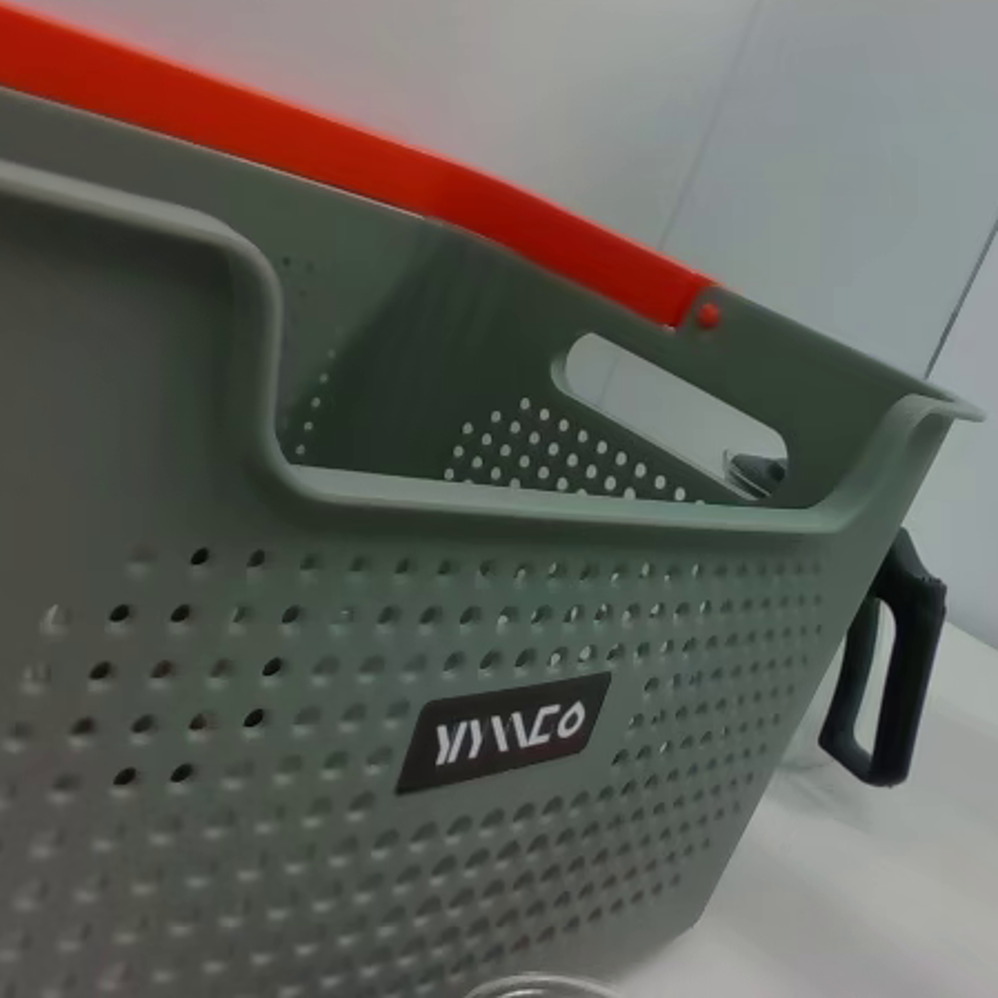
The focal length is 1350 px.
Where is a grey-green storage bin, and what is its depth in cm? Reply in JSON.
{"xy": [316, 719], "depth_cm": 24.9}
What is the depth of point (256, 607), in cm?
22.9
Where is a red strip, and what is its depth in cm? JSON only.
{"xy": [1, 43], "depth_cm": 40.6}
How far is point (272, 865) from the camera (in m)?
0.257
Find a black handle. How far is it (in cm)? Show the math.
Position in the image: (905, 585)
Endpoints: (858, 776), (917, 557)
Size in pixels = √((917 − 858)² + (776 − 557)²) = 227 px
Real size ≈ 9.7 cm
Distance = focal length × real size ÷ size in pixels = 1350 × 9.7 ÷ 227 = 57.7 cm
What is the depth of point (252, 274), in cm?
18.8
